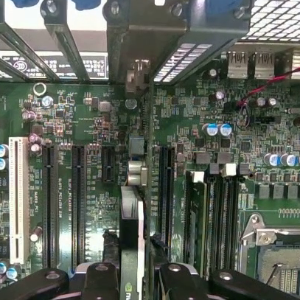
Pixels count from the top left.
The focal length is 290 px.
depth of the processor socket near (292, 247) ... 22 cm
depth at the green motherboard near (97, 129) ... 20 cm
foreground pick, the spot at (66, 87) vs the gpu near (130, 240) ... The gpu near (130, 240)
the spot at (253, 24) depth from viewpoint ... 15 cm
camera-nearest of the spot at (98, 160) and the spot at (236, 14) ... The spot at (236, 14)
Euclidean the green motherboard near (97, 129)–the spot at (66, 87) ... 4 cm
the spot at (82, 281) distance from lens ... 10 cm
